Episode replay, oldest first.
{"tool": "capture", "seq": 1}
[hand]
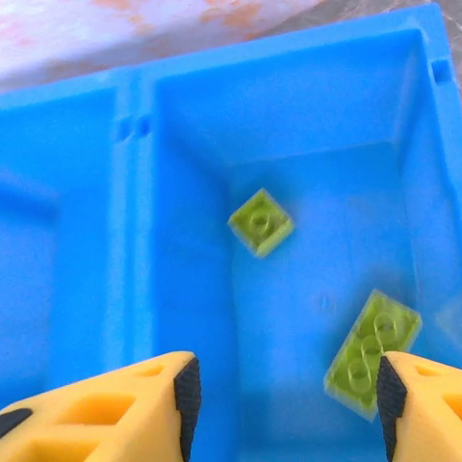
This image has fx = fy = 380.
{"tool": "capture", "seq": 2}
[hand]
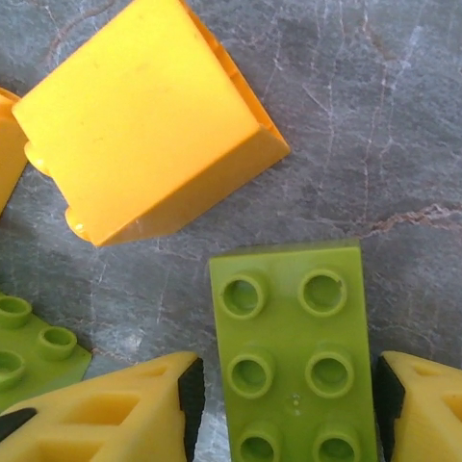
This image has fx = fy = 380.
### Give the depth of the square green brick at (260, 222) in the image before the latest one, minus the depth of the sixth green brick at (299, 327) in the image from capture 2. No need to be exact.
182 mm

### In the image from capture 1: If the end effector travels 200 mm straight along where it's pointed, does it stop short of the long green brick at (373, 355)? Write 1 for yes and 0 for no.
0

